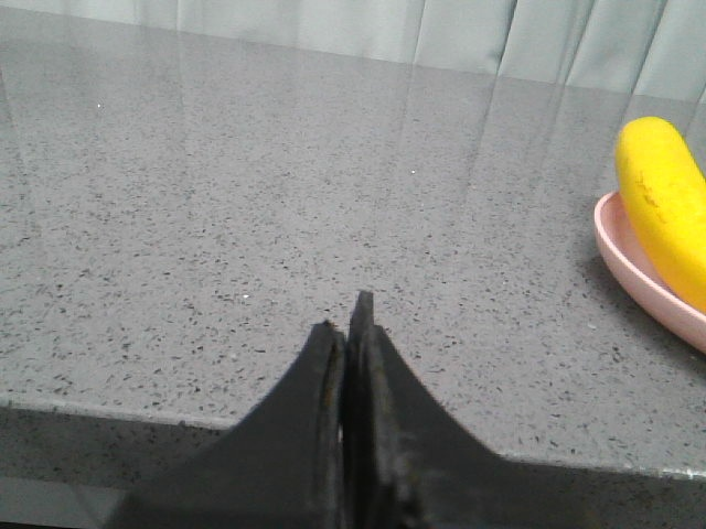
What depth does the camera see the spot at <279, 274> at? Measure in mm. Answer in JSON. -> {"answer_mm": 257}
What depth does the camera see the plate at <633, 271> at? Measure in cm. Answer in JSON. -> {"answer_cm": 24.5}
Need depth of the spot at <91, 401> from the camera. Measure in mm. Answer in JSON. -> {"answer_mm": 179}
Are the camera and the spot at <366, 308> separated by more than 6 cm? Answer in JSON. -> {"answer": true}
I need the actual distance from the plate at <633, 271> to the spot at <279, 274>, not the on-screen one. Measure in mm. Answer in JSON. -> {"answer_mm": 162}
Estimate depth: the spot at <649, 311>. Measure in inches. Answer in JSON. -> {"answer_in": 9.8}
